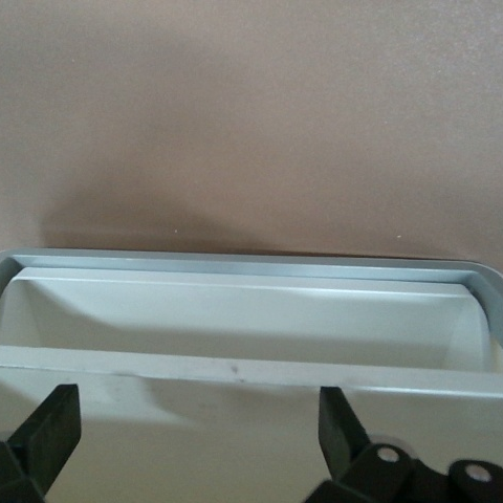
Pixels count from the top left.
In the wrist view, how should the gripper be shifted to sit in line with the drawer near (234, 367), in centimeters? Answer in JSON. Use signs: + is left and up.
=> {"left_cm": -1.4, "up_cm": 2.0}
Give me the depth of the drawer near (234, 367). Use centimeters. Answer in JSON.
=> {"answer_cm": 15.7}
